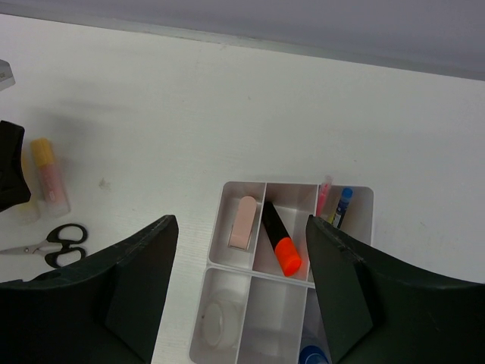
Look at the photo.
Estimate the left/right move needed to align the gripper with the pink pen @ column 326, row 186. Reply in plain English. That's 8.2cm right.
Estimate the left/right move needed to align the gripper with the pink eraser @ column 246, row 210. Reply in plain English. That's 0.7cm right.
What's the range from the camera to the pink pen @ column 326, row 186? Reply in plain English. Approximately 28.5cm.
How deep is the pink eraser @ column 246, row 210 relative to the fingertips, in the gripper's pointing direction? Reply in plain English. About 12.7cm, forward only.
